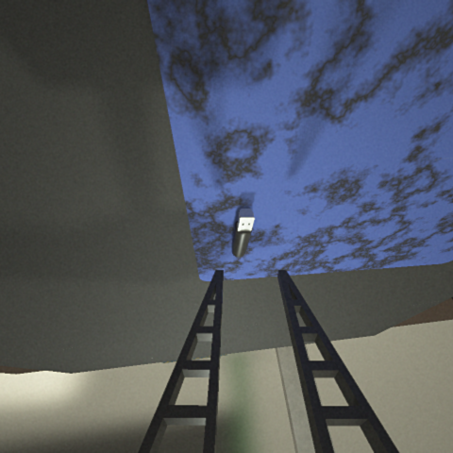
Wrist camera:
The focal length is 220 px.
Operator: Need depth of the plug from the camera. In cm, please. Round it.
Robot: Roughly 13 centimeters
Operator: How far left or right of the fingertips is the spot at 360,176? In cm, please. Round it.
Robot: Right by 6 centimeters
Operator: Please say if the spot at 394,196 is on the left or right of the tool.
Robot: Right
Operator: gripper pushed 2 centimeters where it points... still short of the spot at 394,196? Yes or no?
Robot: Yes
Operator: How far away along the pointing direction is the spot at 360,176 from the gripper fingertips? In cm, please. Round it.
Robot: Roughly 3 centimeters
